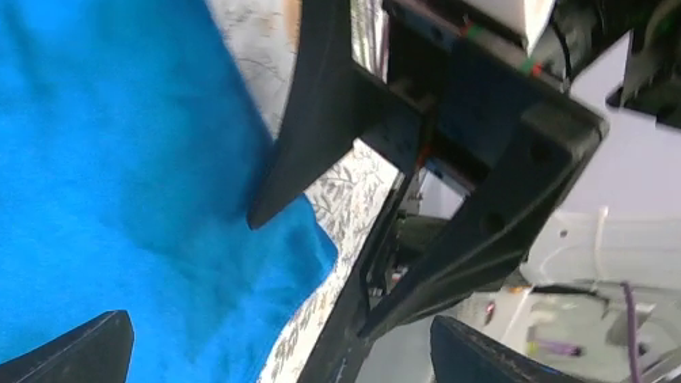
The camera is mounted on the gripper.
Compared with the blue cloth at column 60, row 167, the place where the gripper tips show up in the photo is lower.
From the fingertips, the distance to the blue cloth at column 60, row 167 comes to 10 centimetres.
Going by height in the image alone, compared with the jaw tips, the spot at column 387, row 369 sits lower.
